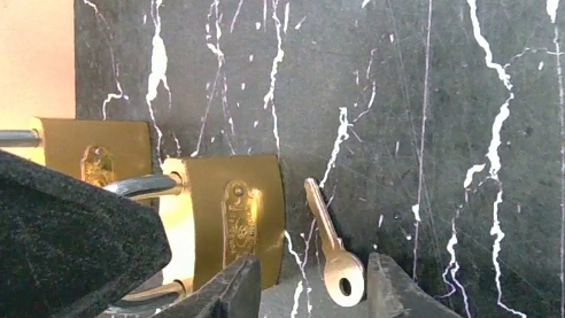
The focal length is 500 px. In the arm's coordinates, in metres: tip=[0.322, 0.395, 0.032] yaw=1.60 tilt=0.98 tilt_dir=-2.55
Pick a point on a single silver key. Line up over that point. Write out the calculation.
Single silver key: pixel (334, 255)
Spot straight below the gripper: (340, 258)
Offset right in the image ≈ -0.003 m
Offset up in the image ≈ 0.001 m
Image right, in the arm's axes = (cos(yaw), sin(yaw)) = (cos(1.60), sin(1.60)) = (-0.029, 1.000)
Image up, in the arm's axes = (-sin(yaw), cos(yaw)) = (-1.000, -0.029)
Move = offset right × image right + offset up × image up = -0.003 × (-0.029, 1.000) + 0.001 × (-1.000, -0.029) = (-0.001, -0.003) m
New position = tip + move = (0.322, 0.395) + (-0.001, -0.003) = (0.321, 0.392) m
Distance to move = √((-0.001)² + (-0.003)²) = 0.003 m
Lined up to begin with (within 0.02 m)? 0.003 < 0.02, so yes
